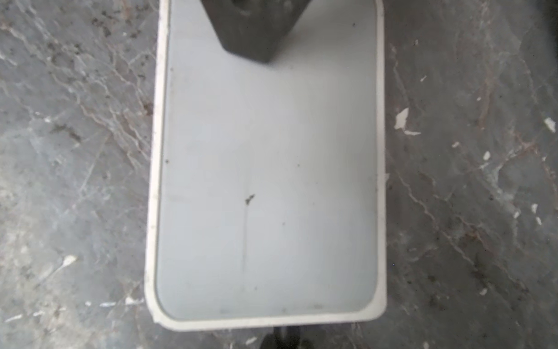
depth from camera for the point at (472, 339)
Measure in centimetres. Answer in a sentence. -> The image puts the point at (472, 339) at a depth of 12.1 centimetres.
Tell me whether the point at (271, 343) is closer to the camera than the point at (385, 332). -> Yes
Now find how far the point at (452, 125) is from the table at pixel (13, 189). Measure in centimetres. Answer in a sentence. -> The distance from the table at pixel (13, 189) to the point at (452, 125) is 16.2 centimetres.
